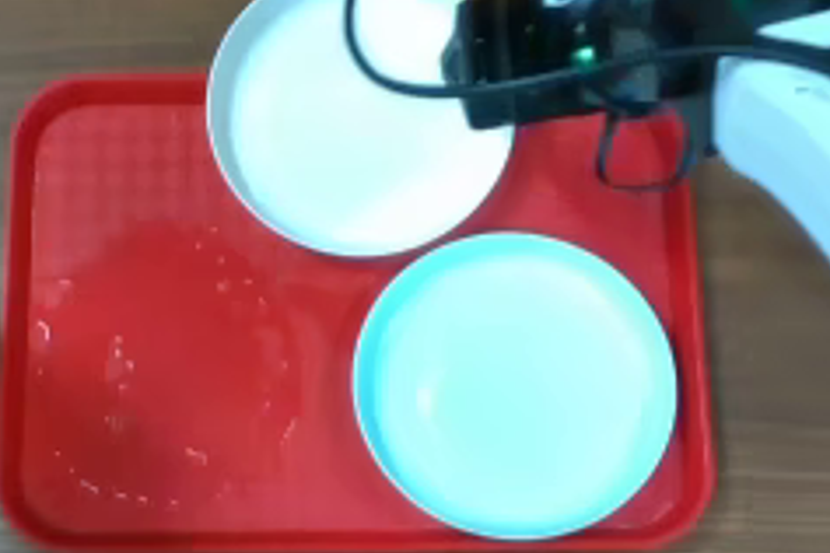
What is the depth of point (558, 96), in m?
0.814
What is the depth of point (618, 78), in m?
0.774
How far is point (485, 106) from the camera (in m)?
0.830
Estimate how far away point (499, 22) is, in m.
0.809
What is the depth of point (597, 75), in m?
0.779
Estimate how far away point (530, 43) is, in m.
0.805
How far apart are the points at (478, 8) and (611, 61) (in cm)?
8.6
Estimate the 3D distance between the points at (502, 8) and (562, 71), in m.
0.044
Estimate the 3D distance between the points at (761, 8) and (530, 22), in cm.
18.2
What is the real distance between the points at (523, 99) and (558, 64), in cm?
2.5
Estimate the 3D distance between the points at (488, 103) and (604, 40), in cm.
8.3
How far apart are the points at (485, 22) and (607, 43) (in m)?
0.079
